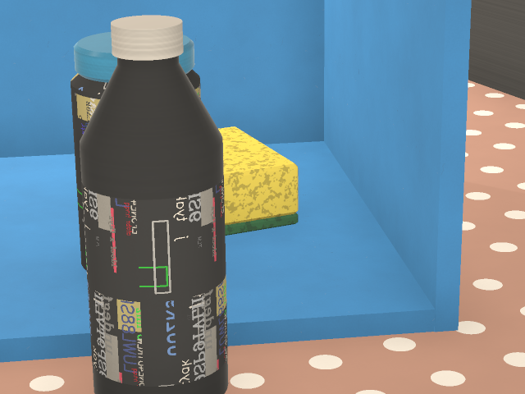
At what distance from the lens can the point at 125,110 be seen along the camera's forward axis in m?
0.541

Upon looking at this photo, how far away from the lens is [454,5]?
0.602 metres

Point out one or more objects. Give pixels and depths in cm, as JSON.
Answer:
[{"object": "bottle", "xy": [154, 222], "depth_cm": 54.5}]

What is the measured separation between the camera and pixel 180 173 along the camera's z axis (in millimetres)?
541

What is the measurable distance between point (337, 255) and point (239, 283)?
6.6 centimetres

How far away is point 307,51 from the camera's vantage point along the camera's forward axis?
0.910 m

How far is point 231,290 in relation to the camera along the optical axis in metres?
0.676

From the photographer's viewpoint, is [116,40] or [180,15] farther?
[180,15]

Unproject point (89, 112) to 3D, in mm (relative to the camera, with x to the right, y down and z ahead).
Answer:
(-86, -42, 652)

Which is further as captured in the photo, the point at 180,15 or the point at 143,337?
the point at 180,15

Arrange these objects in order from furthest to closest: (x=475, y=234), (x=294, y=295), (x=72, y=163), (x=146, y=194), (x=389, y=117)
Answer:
(x=72, y=163)
(x=475, y=234)
(x=389, y=117)
(x=294, y=295)
(x=146, y=194)

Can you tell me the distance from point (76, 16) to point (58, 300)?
0.904 ft

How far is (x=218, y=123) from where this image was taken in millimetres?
918

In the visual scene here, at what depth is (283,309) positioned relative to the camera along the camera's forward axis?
653mm

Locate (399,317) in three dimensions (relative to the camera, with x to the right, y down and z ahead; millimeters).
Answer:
(68, 60, 650)

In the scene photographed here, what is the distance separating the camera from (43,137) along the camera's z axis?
0.903m

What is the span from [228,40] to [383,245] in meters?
0.232

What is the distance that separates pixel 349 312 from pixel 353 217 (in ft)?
0.459
